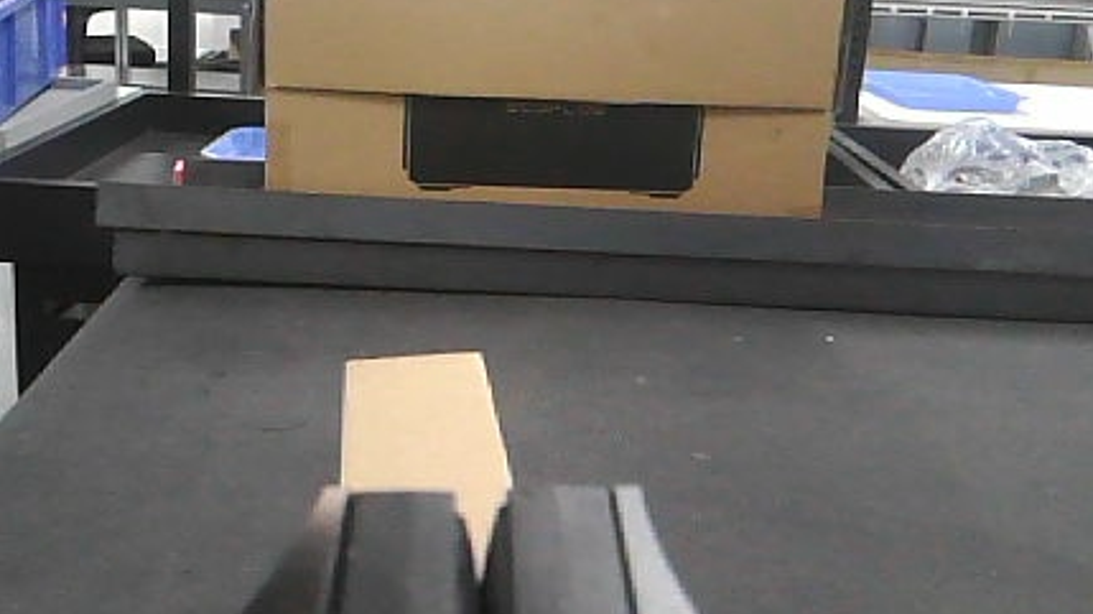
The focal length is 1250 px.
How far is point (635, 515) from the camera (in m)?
0.102
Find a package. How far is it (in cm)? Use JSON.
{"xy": [449, 62], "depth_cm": 99.9}
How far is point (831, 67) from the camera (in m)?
1.015
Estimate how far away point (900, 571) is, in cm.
64.0
